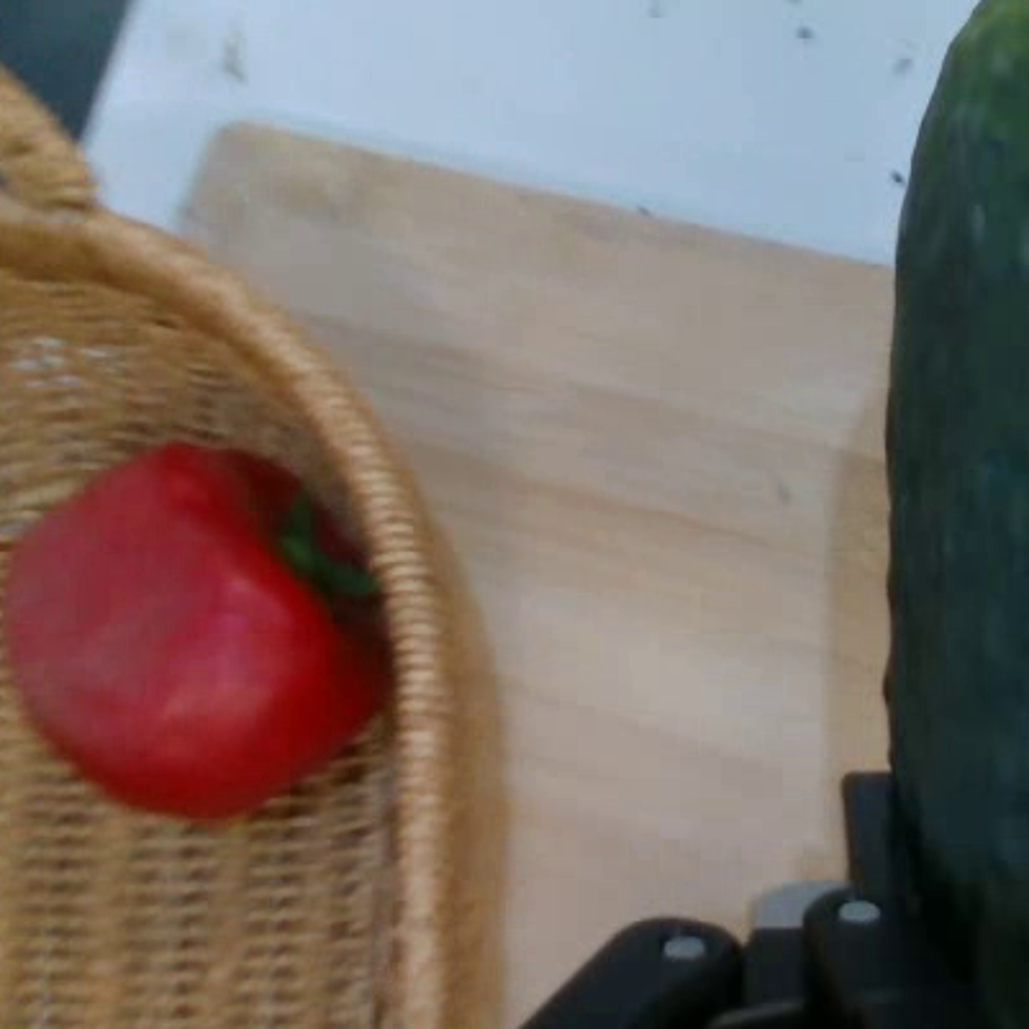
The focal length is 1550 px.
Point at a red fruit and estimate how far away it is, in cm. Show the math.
Location: (178, 632)
Opposite edges: (82, 490), (301, 778)
Span in the image = sqrt((301 - 82)^2 + (778 - 490)^2) = 362 px
Actual span: about 7.1 cm
Distance from the camera = focal length * actual span / span in the image = 1550 * 7.1 / 362 = 30.4 cm
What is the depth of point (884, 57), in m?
0.389
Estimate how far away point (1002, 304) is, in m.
0.137
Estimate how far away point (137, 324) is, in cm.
34.5
